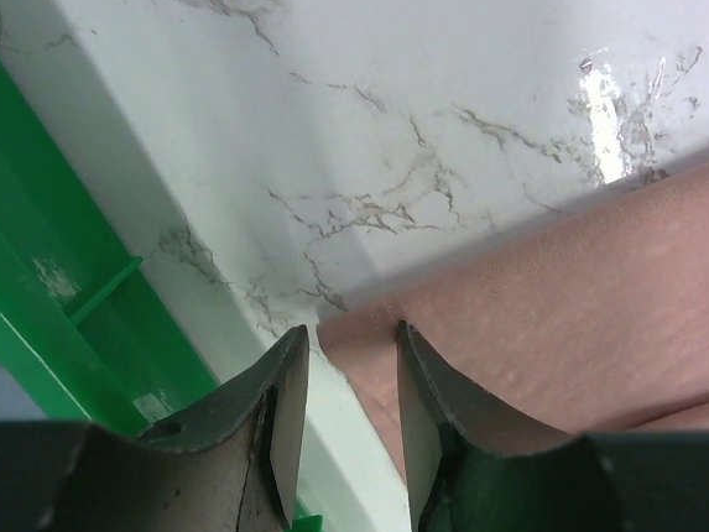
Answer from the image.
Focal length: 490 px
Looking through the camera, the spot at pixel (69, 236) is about 131 millimeters away.
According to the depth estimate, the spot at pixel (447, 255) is 150 millimeters from the camera.
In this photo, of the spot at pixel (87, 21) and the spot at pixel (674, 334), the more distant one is the spot at pixel (674, 334).
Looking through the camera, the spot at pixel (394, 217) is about 145 millimeters away.
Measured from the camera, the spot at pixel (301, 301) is 160 millimeters away.
